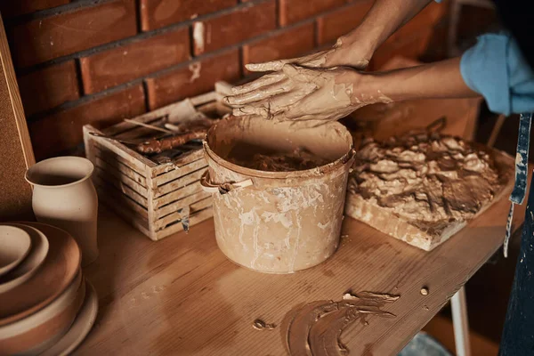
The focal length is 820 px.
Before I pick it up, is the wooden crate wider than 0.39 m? no
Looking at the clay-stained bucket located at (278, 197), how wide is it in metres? about 0.25 m
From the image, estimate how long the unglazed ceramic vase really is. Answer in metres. about 0.18 m
